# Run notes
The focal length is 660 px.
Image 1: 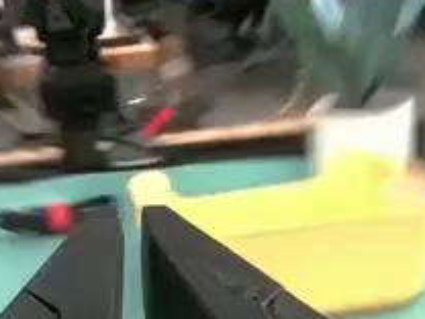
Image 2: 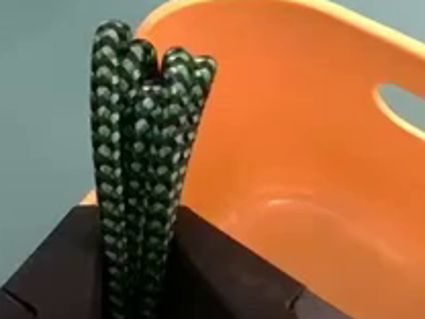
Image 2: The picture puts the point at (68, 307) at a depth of 0.070 meters.
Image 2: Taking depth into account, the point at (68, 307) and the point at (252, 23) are 0.097 meters apart.
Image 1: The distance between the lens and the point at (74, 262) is 0.081 meters.
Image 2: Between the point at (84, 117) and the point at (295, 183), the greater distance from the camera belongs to the point at (84, 117).
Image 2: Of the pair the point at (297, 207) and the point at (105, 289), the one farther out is the point at (297, 207).
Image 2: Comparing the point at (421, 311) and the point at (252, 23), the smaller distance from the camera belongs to the point at (252, 23).
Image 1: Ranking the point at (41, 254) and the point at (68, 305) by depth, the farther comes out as the point at (41, 254).
